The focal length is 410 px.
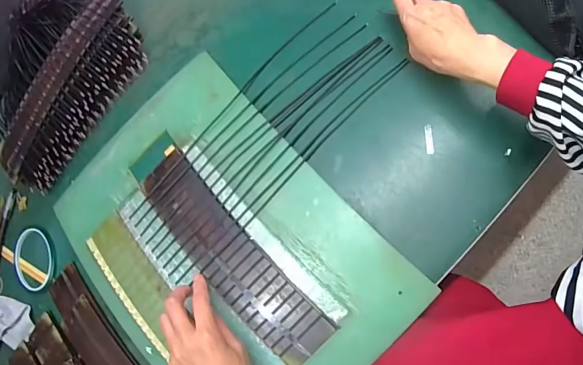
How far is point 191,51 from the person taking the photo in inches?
20.04

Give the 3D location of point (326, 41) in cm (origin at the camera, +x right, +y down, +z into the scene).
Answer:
(3.7, -17.0, 48.1)

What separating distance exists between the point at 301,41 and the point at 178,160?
204 millimetres

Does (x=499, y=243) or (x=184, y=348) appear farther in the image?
(x=499, y=243)

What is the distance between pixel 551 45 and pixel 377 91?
22.7cm

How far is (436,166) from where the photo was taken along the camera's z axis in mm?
422

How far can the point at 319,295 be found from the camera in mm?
409

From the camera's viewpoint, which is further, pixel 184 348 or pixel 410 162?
pixel 410 162

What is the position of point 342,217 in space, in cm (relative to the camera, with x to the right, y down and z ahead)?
(5.2, 3.6, 42.5)

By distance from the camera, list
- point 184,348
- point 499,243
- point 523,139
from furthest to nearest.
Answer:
point 499,243 → point 523,139 → point 184,348

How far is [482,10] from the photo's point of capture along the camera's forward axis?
443 millimetres

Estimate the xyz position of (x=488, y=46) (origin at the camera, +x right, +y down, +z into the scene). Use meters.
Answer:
(0.189, -0.134, 0.355)

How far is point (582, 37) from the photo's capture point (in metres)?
0.382

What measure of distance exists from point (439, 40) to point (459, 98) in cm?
8.3

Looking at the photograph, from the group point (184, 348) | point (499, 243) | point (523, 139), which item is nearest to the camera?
point (184, 348)

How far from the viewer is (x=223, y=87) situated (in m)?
0.486

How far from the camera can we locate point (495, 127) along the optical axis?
41.9 centimetres

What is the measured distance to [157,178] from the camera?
1.542ft

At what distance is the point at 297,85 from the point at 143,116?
0.660 ft

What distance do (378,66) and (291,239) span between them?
220 mm

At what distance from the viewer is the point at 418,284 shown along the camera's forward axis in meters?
0.395

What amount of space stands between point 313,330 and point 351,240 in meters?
0.103

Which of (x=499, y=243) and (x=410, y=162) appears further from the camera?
(x=499, y=243)
